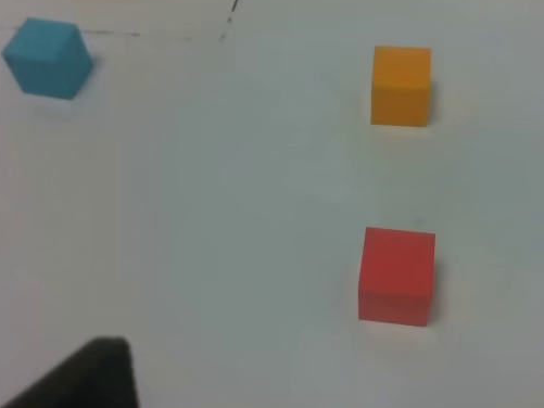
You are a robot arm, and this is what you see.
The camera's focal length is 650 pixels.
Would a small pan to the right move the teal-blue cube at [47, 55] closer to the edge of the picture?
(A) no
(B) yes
(B) yes
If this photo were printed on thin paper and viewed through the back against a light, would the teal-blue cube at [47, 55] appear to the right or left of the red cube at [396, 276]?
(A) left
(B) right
(B) right
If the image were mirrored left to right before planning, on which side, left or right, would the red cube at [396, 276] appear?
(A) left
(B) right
(A) left
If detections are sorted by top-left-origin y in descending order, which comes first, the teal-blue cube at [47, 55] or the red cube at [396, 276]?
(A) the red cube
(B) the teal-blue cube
(A) the red cube
